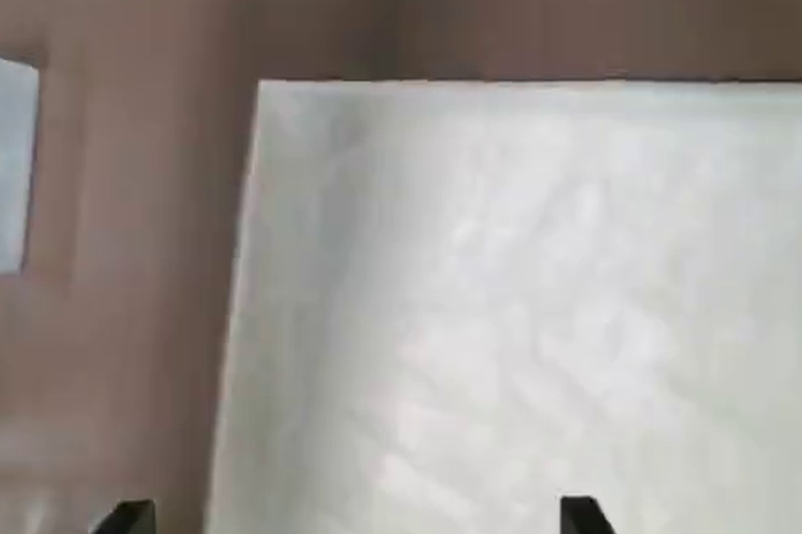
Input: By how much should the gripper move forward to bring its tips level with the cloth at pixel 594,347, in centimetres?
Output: 26.2
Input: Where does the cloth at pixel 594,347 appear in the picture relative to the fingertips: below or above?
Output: above
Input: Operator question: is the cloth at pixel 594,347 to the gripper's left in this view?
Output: no
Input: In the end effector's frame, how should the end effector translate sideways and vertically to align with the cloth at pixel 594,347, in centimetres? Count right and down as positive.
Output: 12.6, 2.9
